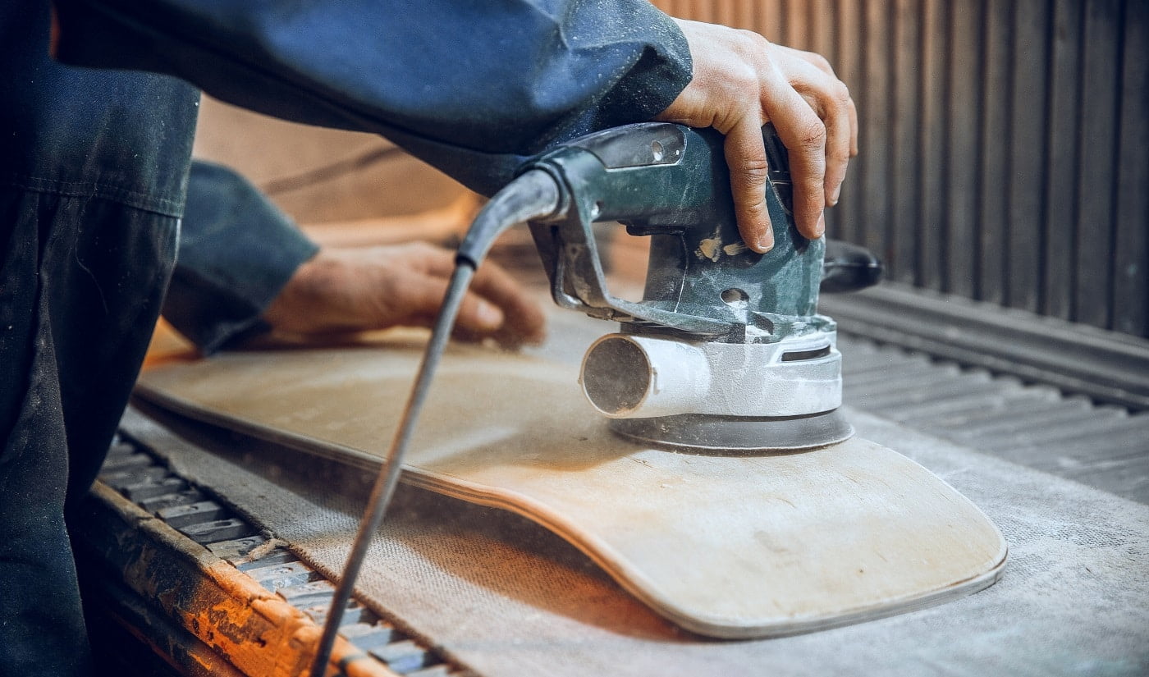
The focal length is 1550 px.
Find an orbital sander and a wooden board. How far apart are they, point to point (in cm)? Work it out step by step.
Orbital sander: pixel (695, 295), depth ≈ 99.2 cm
Wooden board: pixel (628, 491), depth ≈ 92.4 cm
Gap across the image ≈ 12.7 cm
Depth gap = 99.2 - 92.4 = 6.8 cm
Total distance = √(gap across the image² + depth gap²) = √(12.7² + 6.8²) = 14.4 cm
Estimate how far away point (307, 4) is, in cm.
84.3
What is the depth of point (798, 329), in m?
1.010
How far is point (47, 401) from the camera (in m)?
0.966
